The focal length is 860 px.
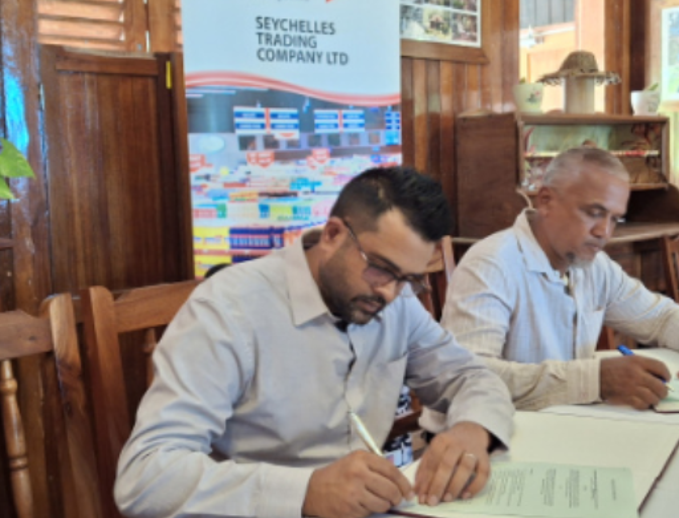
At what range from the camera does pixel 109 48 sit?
9.32 ft

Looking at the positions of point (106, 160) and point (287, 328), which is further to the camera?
point (106, 160)

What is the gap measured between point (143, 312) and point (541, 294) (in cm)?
105

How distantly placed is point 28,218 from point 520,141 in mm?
2087

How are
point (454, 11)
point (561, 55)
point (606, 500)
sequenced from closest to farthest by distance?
1. point (606, 500)
2. point (454, 11)
3. point (561, 55)

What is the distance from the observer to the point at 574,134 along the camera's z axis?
14.8 ft

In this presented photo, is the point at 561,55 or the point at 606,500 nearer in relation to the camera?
the point at 606,500

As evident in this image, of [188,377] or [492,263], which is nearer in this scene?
[188,377]

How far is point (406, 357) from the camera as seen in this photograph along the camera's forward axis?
1.62 meters

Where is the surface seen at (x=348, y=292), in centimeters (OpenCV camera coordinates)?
(1, 5, 136)

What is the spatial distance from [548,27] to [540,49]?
21 centimetres

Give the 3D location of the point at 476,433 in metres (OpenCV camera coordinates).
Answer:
(0.20, 0.26, 1.29)

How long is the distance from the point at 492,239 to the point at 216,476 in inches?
47.2

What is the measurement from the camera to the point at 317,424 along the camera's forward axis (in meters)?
1.43

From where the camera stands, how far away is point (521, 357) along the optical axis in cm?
212

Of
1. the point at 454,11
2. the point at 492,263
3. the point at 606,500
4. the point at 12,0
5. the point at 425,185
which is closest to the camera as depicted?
the point at 606,500

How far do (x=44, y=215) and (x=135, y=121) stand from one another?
0.47 metres

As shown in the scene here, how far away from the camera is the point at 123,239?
9.40 ft

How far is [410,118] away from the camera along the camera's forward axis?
389 cm

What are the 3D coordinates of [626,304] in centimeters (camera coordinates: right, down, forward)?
(75, 12, 230)

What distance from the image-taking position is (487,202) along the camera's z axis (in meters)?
3.87

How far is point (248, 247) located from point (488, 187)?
1.39 metres

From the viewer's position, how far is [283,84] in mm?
2961
